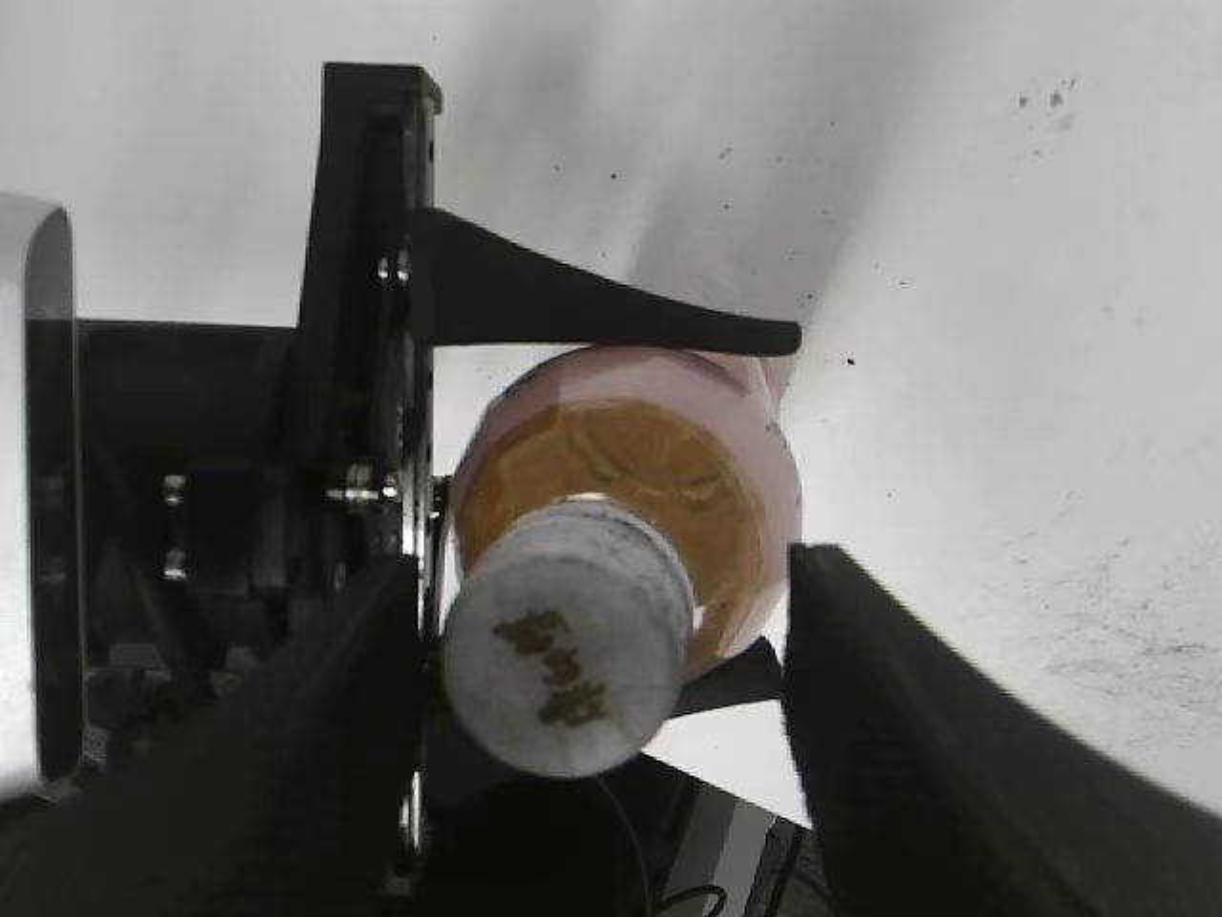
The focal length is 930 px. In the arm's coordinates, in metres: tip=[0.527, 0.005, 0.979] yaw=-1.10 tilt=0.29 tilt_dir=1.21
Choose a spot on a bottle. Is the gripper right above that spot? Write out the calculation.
Bottle: at (631, 469)
Going straight down, the gripper lands at: (606, 619)
Offset right in the picture ≈ -0.001 m
Offset up in the picture ≈ 0.013 m
Picture right, in the arm's axes = (cos(yaw), sin(yaw)) = (cos(-1.10), sin(-1.10)) = (0.454, -0.891)
Picture up, in the arm's axes = (-sin(yaw), cos(yaw)) = (0.891, 0.454)
Move = offset right · picture right + offset up · picture up = -0.001 · (0.454, -0.891) + 0.013 · (0.891, 0.454) = (0.011, 0.007) m
Goal = tip + move = (0.527, 0.005) + (0.011, 0.007) = (0.538, 0.012) m
Length of the move = √(0.011² + 0.007²) = 0.013 m
Lined up (within 0.02 m)? 0.013 < 0.02, so yes
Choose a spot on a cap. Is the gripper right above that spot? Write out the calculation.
Cap: at (568, 660)
Going straight down, the gripper lands at: (606, 619)
Offset right in the picture ≈ -0.002 m
Offset up in the picture ≈ 0.000 m
Picture right, in the arm's axes = (cos(yaw), sin(yaw)) = (cos(-1.10), sin(-1.10)) = (0.454, -0.891)
Picture up, in the arm's axes = (-sin(yaw), cos(yaw)) = (0.891, 0.454)
Move = offset right · picture right + offset up · picture up = -0.002 · (0.454, -0.891) + 0.000 · (0.891, 0.454) = (-0.001, 0.002) m
Goal = tip + move = (0.527, 0.005) + (-0.001, 0.002) = (0.526, 0.007) m
Length of the move = √((-0.001)² + 0.002²) = 0.002 m
Lined up (within 0.02 m)? 0.002 < 0.02, so yes
